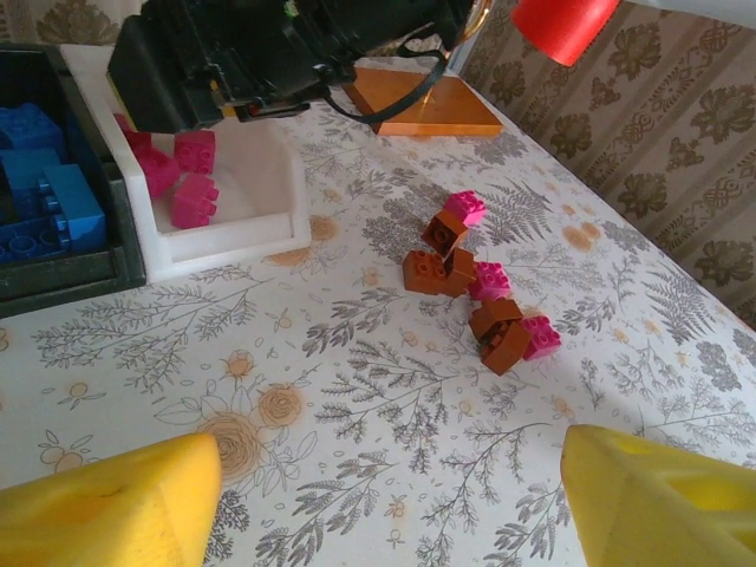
1. Across the image, toward the pink lego at pixel (463, 206), which way does the blue brick at pixel (27, 126) need to go? Left or right?
Right
2. Thinking about the pink lego at pixel (463, 206), would the blue brick at pixel (27, 126) need to go farther away from the camera or closer to the camera to end up in the same spot?
Farther
3. Direction in the image for moving the orange-brown brick at pixel (423, 272) to the blue brick at pixel (27, 126)? Answer up or down.
Up
4. Direction check: does moving the orange-brown brick at pixel (423, 272) to the blue brick at pixel (27, 126) mean going left or right in the image?
Left
